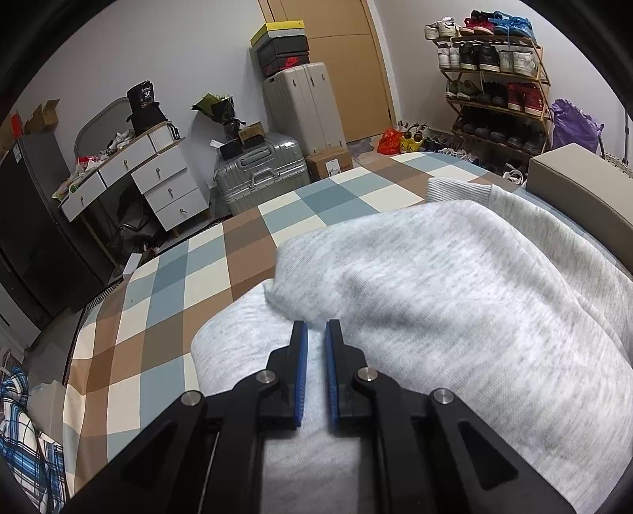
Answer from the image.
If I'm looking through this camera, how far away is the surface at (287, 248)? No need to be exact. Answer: 132 millimetres.
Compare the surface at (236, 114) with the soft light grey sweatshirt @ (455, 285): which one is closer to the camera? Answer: The soft light grey sweatshirt @ (455, 285).
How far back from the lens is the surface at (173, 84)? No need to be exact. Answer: 1109 millimetres.
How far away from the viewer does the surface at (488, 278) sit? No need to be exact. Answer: 98 millimetres.
